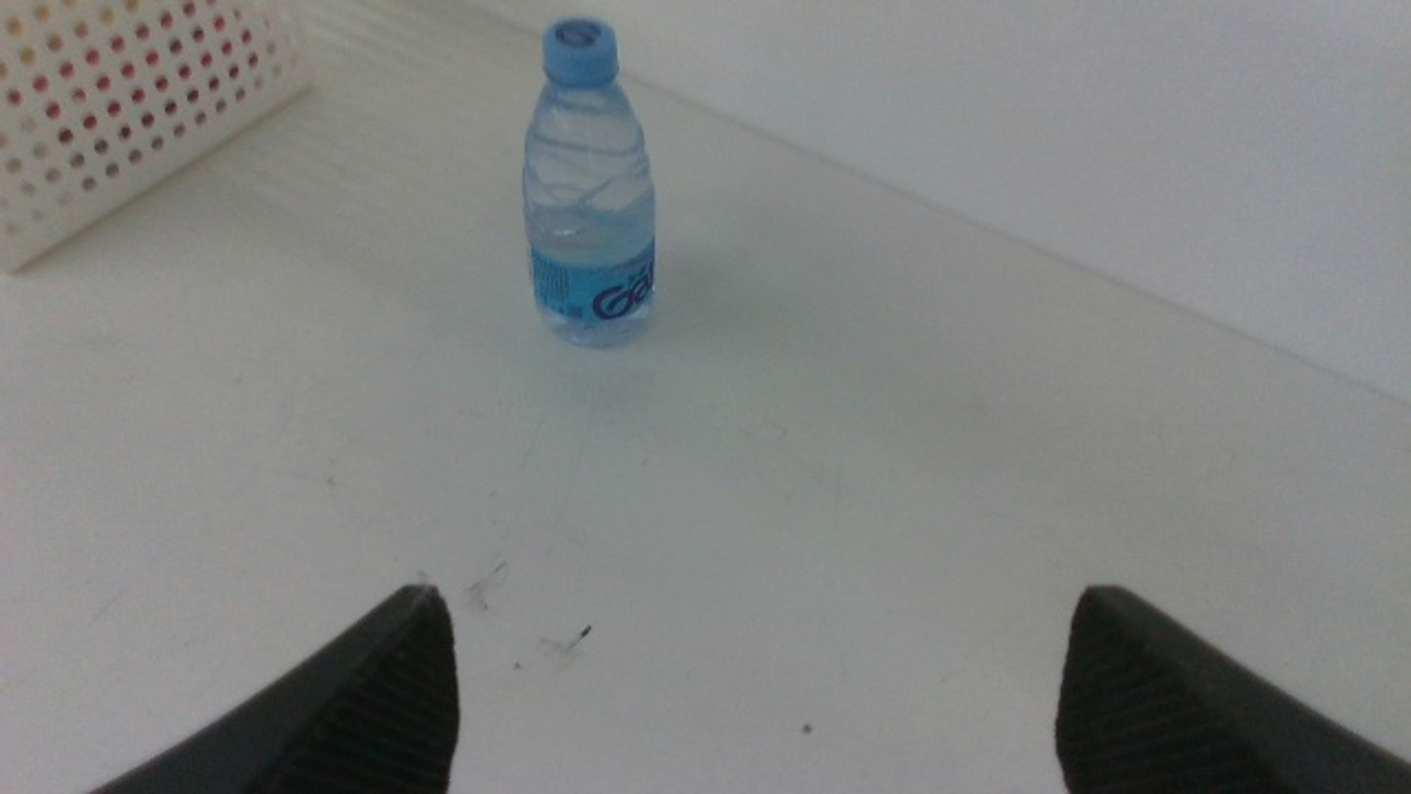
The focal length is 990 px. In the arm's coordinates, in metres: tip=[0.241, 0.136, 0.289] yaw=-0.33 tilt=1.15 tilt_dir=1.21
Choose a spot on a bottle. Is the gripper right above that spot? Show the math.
Bottle: pixel (589, 188)
Going straight down, the gripper lands: below the image
Offset right in the image ~ -0.047 m
Offset up in the image ~ 0.336 m
Image right, in the arm's axes = (cos(yaw), sin(yaw)) = (cos(-0.33), sin(-0.33)) = (0.946, -0.324)
Image up, in the arm's axes = (-sin(yaw), cos(yaw)) = (0.324, 0.946)
Move = offset right * image right + offset up * image up = -0.047 * (0.946, -0.324) + 0.336 * (0.324, 0.946) = (0.064, 0.333) m
Target = tip + move = (0.241, 0.136) + (0.064, 0.333) = (0.305, 0.469) m
Length of the move = sqrt(0.064**2 + 0.333**2) = 0.339 m
Lined up (within 0.02 m)? 0.339 >= 0.02, so no
